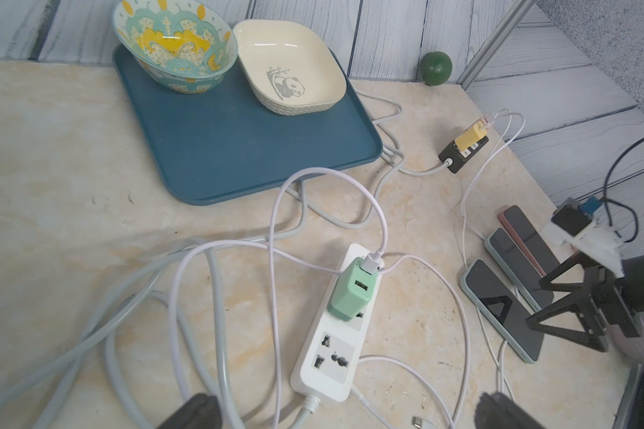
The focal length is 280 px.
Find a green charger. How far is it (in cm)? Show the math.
Location: (351, 296)
Edge pixels: (334, 315), (367, 271)
Span in pixels = sqrt((367 - 334)^2 + (315 - 271)^2) = 55 px
Actual span ≈ 4.9 cm
Distance = focal length * actual span / span in pixels = 280 * 4.9 / 55 = 24.9 cm
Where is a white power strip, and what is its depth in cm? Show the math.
Location: (323, 373)
Edge pixels: (311, 326), (363, 341)
Span in pixels = sqrt((363 - 311)^2 + (341 - 326)^2) = 54 px
Actual span ≈ 5.1 cm
Distance = focal length * actual span / span in pixels = 280 * 5.1 / 54 = 26.4 cm
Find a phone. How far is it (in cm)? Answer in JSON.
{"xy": [488, 293], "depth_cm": 41.1}
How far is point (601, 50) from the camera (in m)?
0.668
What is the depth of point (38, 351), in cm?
19.8
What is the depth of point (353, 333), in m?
0.269
